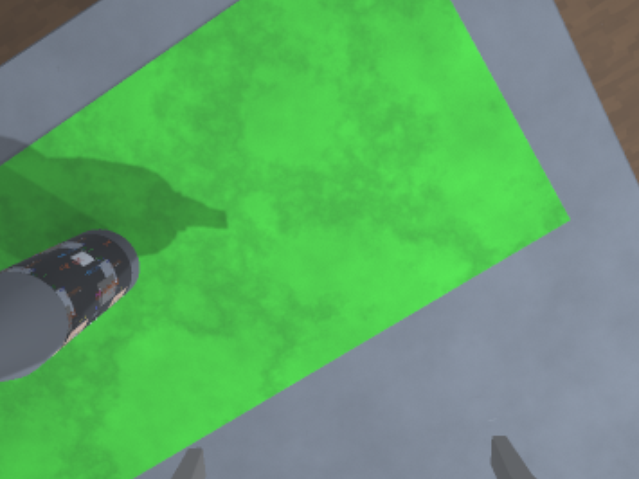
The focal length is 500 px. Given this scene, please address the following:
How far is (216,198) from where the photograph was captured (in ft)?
1.22

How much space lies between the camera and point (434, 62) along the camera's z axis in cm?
34.2

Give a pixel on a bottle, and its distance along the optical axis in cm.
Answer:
(13, 321), 25.6 cm

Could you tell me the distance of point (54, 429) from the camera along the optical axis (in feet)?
1.40

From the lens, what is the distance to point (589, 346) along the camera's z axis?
39.3 cm

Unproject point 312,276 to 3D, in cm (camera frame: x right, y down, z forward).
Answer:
(-0.5, 2.8, 38.5)

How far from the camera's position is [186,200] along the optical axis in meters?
0.37

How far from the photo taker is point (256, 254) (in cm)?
38.2

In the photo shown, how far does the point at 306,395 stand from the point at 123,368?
148 millimetres

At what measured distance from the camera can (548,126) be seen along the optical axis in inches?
13.86

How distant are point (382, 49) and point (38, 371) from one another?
36.4cm

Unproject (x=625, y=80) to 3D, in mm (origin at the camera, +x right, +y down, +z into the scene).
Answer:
(656, -342, 1017)

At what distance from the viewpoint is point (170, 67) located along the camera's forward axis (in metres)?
0.35
